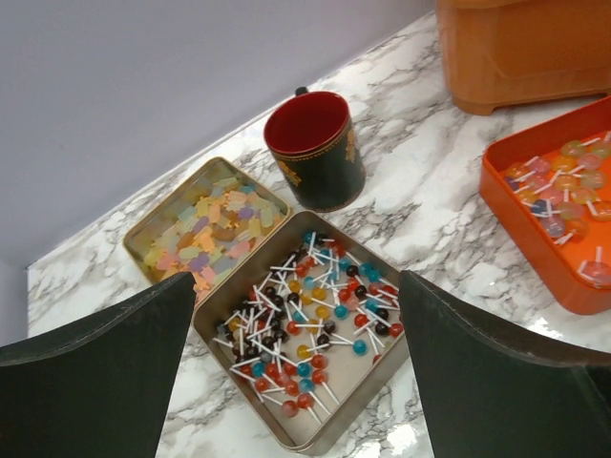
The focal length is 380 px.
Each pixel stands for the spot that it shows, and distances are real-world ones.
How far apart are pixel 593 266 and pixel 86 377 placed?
41.3 centimetres

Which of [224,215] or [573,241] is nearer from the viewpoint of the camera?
[573,241]

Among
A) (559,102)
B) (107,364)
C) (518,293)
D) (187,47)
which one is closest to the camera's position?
(107,364)

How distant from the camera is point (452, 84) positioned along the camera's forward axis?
487mm

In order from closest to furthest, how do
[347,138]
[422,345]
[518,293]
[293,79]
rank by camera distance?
1. [422,345]
2. [518,293]
3. [347,138]
4. [293,79]

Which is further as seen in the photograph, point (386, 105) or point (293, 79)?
point (293, 79)

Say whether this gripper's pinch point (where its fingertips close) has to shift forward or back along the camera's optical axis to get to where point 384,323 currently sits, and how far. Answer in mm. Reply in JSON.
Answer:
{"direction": "forward", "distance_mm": 226}

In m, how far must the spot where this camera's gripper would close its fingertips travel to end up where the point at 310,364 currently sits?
0.263

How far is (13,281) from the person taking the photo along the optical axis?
61.1 cm

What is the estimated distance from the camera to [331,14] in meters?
0.605

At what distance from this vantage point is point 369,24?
64.9 centimetres

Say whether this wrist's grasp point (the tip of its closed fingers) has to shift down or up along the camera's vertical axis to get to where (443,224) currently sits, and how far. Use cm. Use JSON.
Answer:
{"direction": "up", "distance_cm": 2.9}

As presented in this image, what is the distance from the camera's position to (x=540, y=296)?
14.02 inches

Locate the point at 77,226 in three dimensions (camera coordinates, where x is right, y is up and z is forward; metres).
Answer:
(-0.400, 0.012, 0.644)

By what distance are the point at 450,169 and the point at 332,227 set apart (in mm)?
177

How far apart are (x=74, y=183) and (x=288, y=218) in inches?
15.29

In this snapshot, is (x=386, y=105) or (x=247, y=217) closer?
(x=247, y=217)

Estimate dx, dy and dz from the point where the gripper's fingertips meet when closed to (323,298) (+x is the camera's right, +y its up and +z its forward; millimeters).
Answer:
(23, -53, 269)

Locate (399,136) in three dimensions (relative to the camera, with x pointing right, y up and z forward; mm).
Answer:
(129, 136, 526)

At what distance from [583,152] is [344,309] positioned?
0.324 meters

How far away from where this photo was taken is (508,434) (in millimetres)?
67

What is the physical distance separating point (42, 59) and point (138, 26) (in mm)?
126

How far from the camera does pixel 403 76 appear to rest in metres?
0.594

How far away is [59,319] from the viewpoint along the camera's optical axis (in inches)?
21.07

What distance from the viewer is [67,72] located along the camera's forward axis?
48.8 cm

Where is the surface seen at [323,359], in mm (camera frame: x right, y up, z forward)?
(15, -128, 380)

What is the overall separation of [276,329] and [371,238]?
155mm
